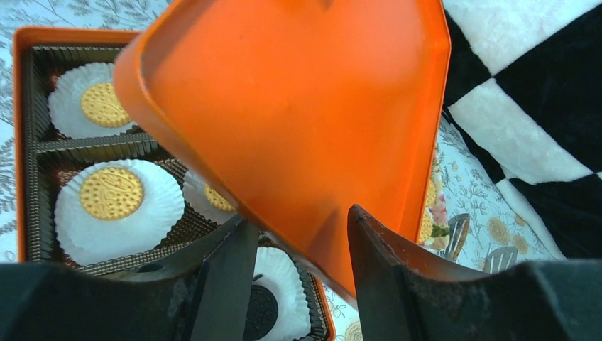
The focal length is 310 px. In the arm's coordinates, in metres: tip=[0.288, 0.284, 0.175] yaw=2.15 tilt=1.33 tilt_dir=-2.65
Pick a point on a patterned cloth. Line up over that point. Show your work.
Patterned cloth: at (523, 99)
Where the gripper would land: (302, 211)
Error right in the image ≈ 0.280 m
Error up in the image ≈ 0.176 m
Image right, in the arm's axes = (cos(yaw), sin(yaw)) = (cos(2.15), sin(2.15)) = (-0.547, 0.837)
Image up, in the arm's axes = (-sin(yaw), cos(yaw)) = (-0.837, -0.547)
Move = error right · image right + error up · image up = 0.280 · (-0.547, 0.837) + 0.176 · (-0.837, -0.547) = (-0.300, 0.138) m
Goal = tip + move = (0.288, 0.284) + (-0.300, 0.138) = (-0.012, 0.422) m
Distance to move = √((-0.300)² + 0.138²) = 0.330 m
Lined up already (within 0.02 m)? 0.330 ≥ 0.02, so no
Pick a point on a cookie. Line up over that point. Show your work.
Cookie: at (111, 191)
Where the gripper would land: (302, 211)
Error right in the image ≈ -0.123 m
Error up in the image ≈ 0.054 m
Image right, in the arm's axes = (cos(yaw), sin(yaw)) = (cos(2.15), sin(2.15)) = (-0.547, 0.837)
Image up, in the arm's axes = (-sin(yaw), cos(yaw)) = (-0.837, -0.547)
Move = error right · image right + error up · image up = -0.123 · (-0.547, 0.837) + 0.054 · (-0.837, -0.547) = (0.022, -0.132) m
Goal = tip + move = (0.288, 0.284) + (0.022, -0.132) = (0.310, 0.152) m
Distance to move = √(0.022² + (-0.132)²) = 0.134 m
Lined up already (within 0.02 m)? 0.134 ≥ 0.02, so no
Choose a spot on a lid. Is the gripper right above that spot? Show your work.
Lid: at (287, 99)
Where the gripper would land: (302, 211)
Error right in the image ≈ -0.015 m
Error up in the image ≈ 0.046 m
Image right, in the arm's axes = (cos(yaw), sin(yaw)) = (cos(2.15), sin(2.15)) = (-0.547, 0.837)
Image up, in the arm's axes = (-sin(yaw), cos(yaw)) = (-0.837, -0.547)
Move = error right · image right + error up · image up = -0.015 · (-0.547, 0.837) + 0.046 · (-0.837, -0.547) = (-0.030, -0.038) m
Goal = tip + move = (0.288, 0.284) + (-0.030, -0.038) = (0.258, 0.246) m
Distance to move = √((-0.030)² + (-0.038)²) = 0.048 m
Lined up (within 0.02 m)? 0.048 ≥ 0.02, so no
